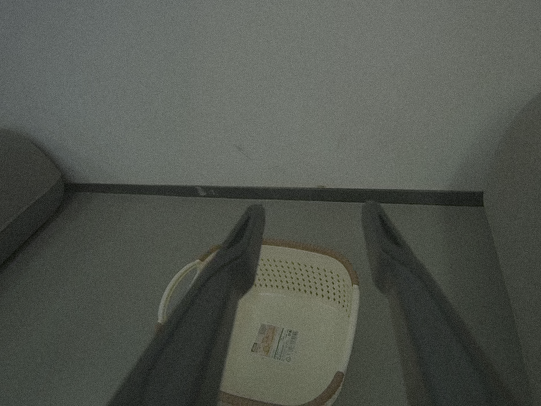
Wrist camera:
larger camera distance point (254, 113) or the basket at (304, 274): point (254, 113)
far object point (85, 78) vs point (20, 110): point (20, 110)
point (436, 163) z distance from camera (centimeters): 52.9
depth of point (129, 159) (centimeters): 87.1
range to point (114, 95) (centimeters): 69.4
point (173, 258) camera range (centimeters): 73.0
